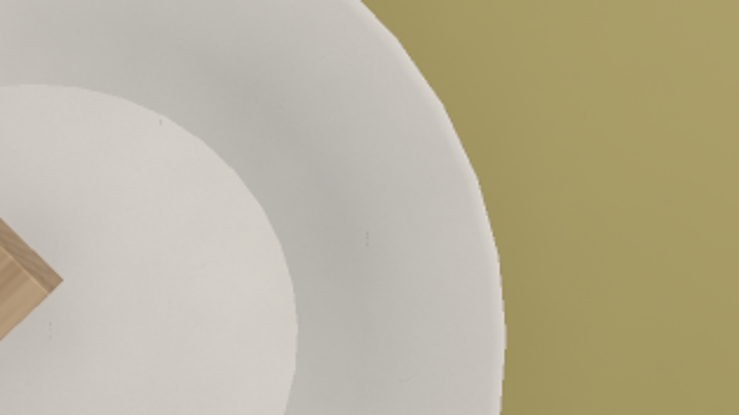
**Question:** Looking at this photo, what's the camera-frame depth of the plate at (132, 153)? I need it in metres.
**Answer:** Somewhere near 0.195 metres.

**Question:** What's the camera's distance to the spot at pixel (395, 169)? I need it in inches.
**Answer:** Estimated at 7.6 inches.

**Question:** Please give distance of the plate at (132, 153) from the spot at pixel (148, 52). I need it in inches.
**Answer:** Straight line: 0.9 inches.

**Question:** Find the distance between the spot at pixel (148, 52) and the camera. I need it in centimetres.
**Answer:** Roughly 19.0 centimetres from the viewpoint.

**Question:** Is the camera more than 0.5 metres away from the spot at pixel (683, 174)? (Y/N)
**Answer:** N

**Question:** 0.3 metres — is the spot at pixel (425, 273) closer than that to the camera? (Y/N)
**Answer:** Y

